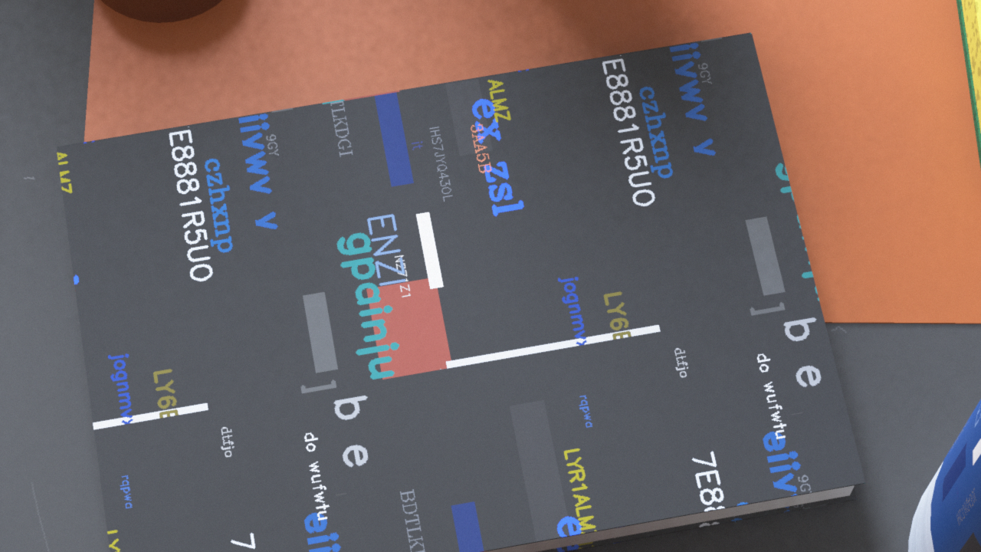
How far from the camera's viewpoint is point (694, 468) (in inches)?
29.35

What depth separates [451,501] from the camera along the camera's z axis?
741 millimetres

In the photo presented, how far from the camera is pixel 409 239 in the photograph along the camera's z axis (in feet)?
2.536

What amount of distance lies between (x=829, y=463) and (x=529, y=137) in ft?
0.470

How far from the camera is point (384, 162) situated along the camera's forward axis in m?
0.783

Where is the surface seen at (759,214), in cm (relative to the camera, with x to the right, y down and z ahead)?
(8.6, -2.0, 77.7)

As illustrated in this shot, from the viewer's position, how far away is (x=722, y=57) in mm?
797

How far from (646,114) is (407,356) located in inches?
4.48

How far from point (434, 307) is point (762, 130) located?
12.3 cm

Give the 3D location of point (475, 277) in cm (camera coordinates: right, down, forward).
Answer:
(-0.5, 0.1, 76.8)

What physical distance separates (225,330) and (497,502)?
0.335 ft

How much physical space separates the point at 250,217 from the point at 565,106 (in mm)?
108

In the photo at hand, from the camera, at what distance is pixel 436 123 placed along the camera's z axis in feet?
2.585

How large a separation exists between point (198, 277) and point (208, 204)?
0.083ft

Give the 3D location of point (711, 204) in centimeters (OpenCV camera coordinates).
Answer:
(7.1, -2.3, 77.8)

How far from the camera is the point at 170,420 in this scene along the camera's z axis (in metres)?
0.750

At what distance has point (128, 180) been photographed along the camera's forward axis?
0.780 meters

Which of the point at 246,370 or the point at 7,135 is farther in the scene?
the point at 7,135

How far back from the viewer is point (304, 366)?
2.483 ft
